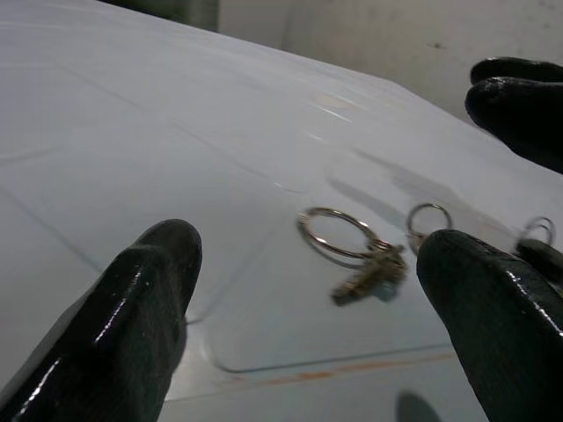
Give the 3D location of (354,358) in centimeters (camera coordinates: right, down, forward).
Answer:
(2.2, 4.7, 11.6)

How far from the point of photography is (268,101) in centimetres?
36.9

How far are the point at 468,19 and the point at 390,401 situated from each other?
1.013m

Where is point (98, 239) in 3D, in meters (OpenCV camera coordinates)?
(-0.067, 0.010, 0.127)

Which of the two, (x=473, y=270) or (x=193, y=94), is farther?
(x=193, y=94)

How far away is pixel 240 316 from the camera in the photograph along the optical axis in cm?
11.5

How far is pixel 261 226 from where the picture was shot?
6.50 inches

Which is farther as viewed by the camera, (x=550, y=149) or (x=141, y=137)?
(x=141, y=137)

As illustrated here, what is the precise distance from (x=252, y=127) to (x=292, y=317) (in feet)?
0.634

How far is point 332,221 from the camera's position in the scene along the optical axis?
0.622 feet

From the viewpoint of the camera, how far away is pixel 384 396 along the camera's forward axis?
109mm

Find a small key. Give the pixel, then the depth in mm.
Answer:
[369, 275], 154 mm

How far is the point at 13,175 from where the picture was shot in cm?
14.5

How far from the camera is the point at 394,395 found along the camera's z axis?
110 millimetres

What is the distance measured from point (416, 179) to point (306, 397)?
23.1cm

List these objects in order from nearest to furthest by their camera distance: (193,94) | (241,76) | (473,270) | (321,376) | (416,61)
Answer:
(473,270) → (321,376) → (193,94) → (241,76) → (416,61)

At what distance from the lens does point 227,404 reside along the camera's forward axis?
0.296 feet

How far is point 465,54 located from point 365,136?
0.694m

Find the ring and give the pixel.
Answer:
[338,232]
